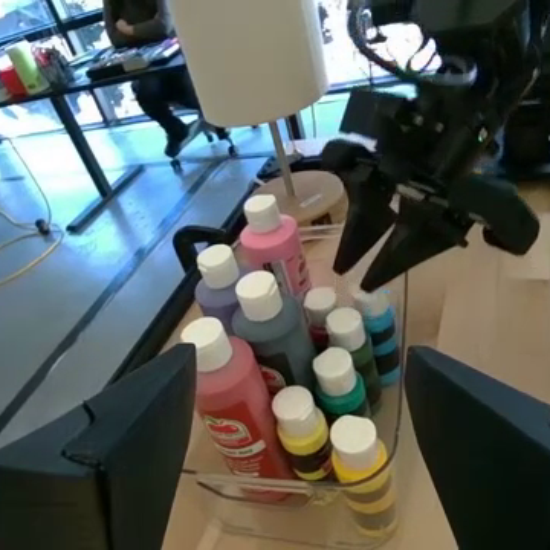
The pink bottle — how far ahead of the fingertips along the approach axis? 6.5 inches.
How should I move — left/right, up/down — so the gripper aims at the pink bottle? Left: 1.0 inches, down: 4.5 inches.
